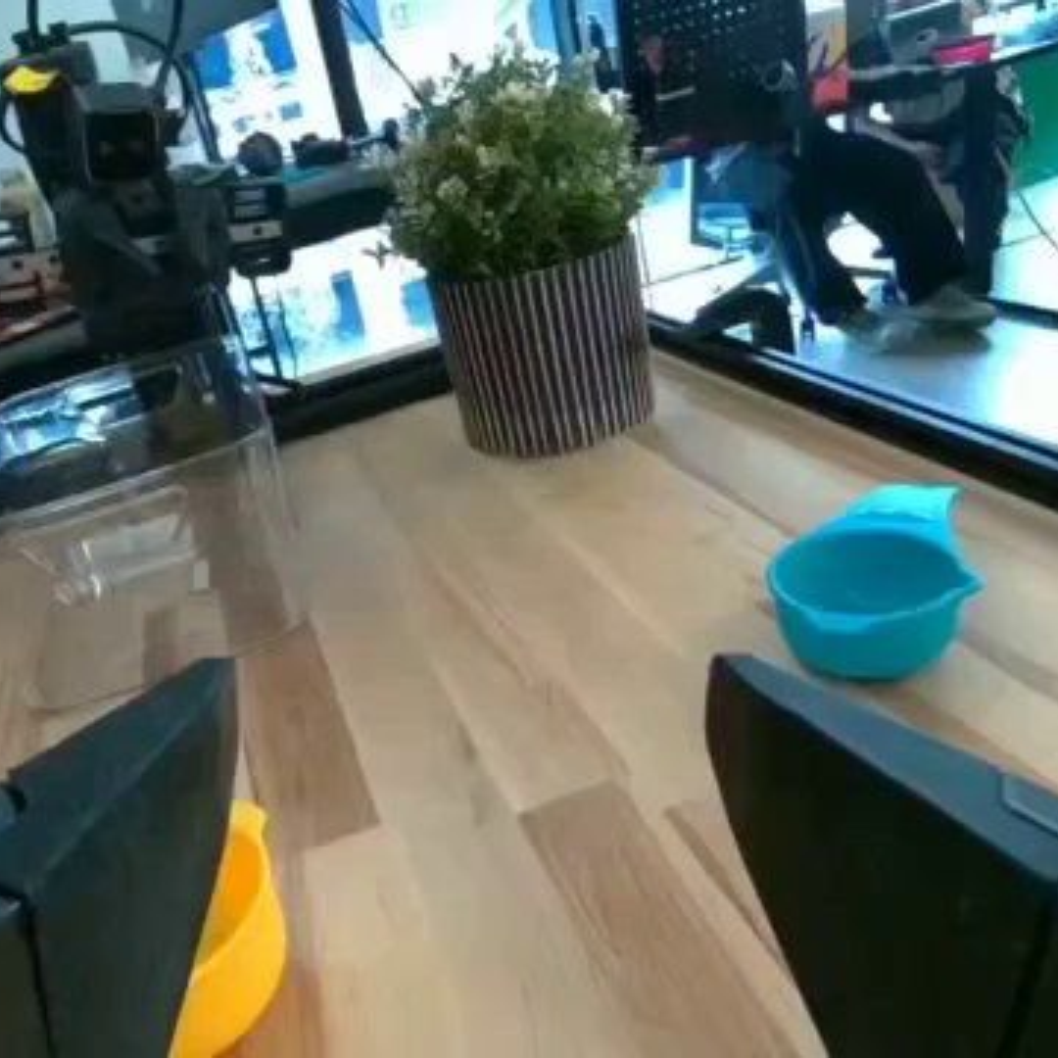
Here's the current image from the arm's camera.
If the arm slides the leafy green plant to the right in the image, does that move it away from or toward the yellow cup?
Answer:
away from
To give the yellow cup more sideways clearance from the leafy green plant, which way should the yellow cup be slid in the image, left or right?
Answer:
left
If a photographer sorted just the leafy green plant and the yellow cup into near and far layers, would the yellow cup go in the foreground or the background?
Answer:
the foreground
